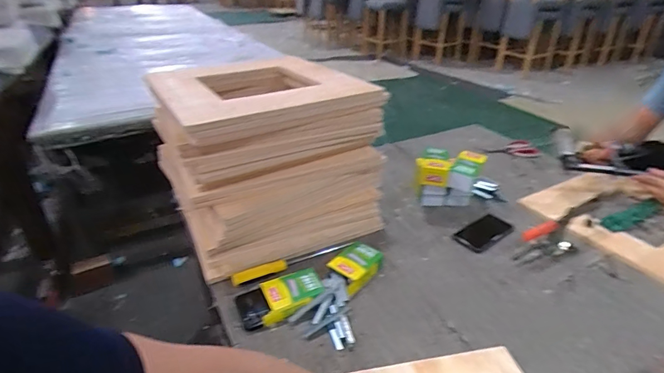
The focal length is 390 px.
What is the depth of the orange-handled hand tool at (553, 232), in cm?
92.3
